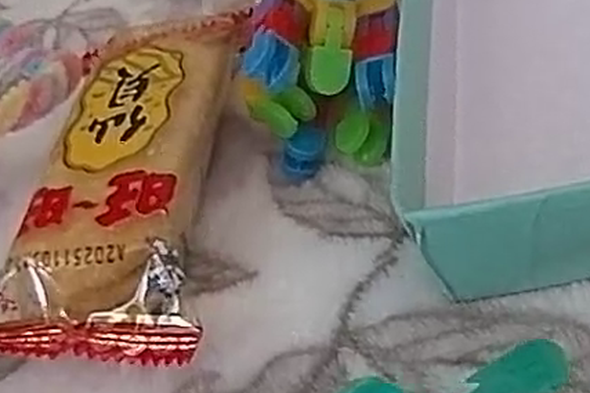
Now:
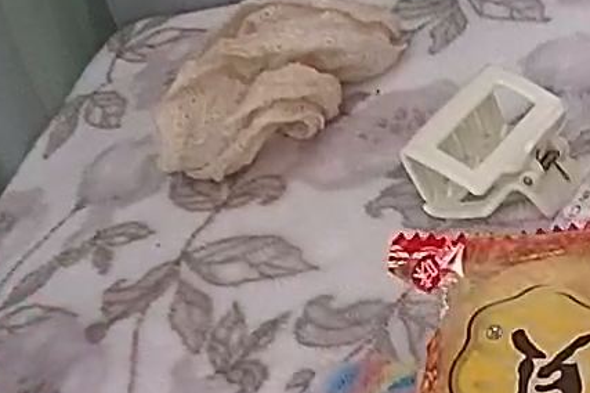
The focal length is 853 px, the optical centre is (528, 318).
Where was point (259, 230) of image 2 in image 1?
out of view
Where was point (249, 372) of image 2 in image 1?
out of view
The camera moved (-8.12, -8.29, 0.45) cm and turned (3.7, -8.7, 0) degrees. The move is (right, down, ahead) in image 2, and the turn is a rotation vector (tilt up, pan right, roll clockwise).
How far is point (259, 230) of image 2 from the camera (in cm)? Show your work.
In image 1: out of view, so can't triangulate
Estimated depth: about 31.6 cm
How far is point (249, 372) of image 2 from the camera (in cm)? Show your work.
In image 1: out of view, so can't triangulate
Estimated depth: about 27.1 cm
